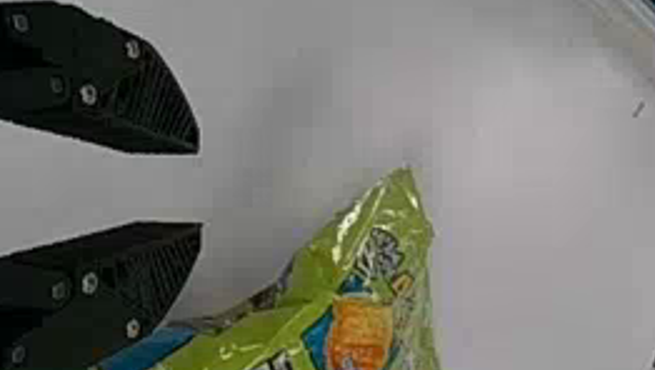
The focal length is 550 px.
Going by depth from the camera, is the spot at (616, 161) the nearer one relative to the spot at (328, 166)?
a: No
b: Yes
a: No
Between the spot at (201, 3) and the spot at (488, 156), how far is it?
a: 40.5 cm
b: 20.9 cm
b: 20.9 cm
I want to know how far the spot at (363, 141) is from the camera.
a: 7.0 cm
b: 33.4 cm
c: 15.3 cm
b: 33.4 cm
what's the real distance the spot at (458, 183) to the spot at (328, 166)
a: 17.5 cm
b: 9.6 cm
b: 9.6 cm
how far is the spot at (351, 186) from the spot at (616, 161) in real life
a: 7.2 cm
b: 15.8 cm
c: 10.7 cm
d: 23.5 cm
d: 23.5 cm
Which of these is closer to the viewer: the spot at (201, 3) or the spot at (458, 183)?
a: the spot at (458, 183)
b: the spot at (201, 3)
b: the spot at (201, 3)
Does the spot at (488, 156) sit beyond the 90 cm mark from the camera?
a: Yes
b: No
b: No
